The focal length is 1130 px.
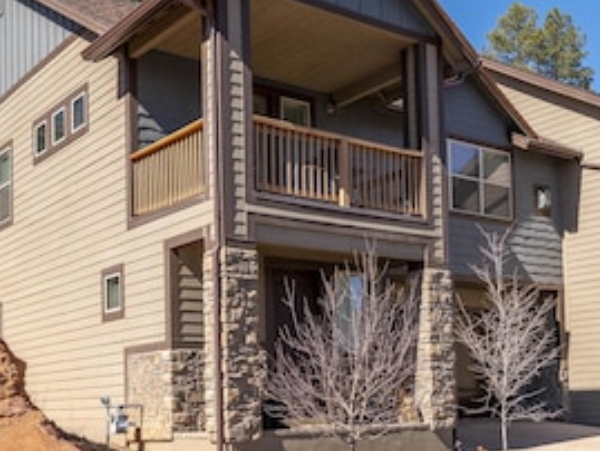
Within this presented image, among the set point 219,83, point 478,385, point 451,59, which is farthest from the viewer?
point 478,385

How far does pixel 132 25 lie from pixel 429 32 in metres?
4.66

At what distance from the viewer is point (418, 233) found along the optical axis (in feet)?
55.6

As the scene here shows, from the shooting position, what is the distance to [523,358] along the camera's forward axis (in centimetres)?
1732

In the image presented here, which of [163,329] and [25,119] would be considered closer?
[163,329]

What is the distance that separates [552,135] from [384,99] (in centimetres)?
573

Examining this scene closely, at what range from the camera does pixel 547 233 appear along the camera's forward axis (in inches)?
911

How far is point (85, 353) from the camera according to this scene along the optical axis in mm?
18171

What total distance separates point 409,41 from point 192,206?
181 inches

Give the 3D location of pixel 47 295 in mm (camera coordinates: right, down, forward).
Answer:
(-4199, 1164, 19734)

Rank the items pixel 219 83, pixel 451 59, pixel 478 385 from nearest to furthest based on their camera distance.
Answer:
pixel 219 83 → pixel 451 59 → pixel 478 385

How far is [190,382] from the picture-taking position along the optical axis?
51.1 ft

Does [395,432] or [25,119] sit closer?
[395,432]

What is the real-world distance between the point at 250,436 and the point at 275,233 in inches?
106

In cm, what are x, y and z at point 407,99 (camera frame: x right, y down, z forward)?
(168, -198, 1759)

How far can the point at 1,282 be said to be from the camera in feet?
71.6

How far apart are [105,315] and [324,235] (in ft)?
12.7

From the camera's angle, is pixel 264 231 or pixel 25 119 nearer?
pixel 264 231

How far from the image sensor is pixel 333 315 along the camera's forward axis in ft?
49.1

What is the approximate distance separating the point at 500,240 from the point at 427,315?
17.6ft

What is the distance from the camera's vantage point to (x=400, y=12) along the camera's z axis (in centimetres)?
1729

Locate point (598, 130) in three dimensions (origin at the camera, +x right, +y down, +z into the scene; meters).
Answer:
(6.30, -1.99, 23.25)

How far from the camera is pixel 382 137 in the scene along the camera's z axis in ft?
67.2
